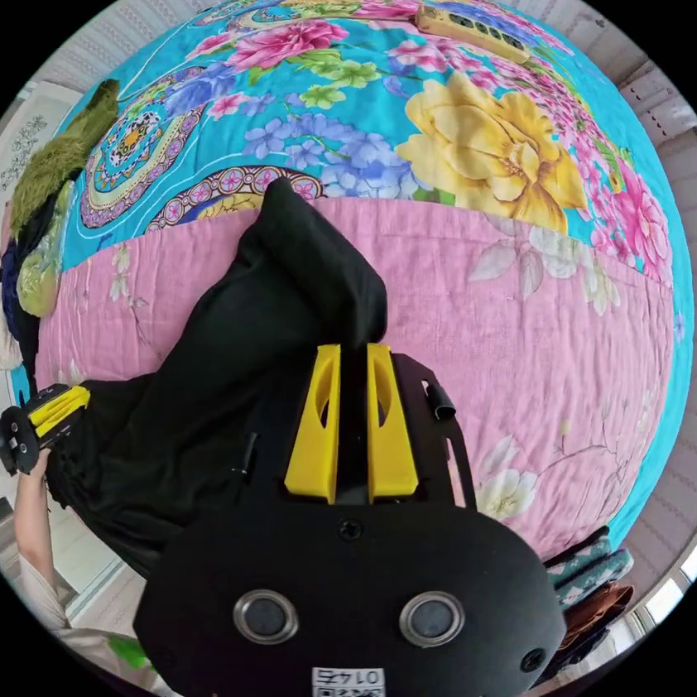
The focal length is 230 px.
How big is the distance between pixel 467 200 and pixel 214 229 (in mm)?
234

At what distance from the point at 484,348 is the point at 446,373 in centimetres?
4.0

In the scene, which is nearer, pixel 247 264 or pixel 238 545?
pixel 238 545

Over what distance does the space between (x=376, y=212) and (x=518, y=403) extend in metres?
0.211

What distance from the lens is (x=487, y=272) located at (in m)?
0.170

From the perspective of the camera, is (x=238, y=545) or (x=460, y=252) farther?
(x=460, y=252)

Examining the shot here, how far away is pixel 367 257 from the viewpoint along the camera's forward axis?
17.4 centimetres

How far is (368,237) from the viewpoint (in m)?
0.172

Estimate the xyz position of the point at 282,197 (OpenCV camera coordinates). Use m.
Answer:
(-0.053, -0.119, 0.158)

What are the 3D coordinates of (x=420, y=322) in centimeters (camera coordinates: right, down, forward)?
(5.7, -2.0, 17.6)

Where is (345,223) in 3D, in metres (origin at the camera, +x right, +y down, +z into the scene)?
(-0.003, -0.100, 0.172)

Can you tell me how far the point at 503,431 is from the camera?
0.595 ft

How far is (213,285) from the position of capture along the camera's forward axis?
0.613 ft

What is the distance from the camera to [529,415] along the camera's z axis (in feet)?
0.586

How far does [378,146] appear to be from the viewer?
0.163 meters

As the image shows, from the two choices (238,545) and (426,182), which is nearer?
(238,545)

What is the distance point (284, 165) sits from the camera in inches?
6.73

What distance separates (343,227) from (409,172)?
80mm

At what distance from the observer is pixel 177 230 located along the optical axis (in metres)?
0.188

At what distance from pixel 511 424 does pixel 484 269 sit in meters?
0.144

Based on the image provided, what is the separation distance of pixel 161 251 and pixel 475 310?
316mm
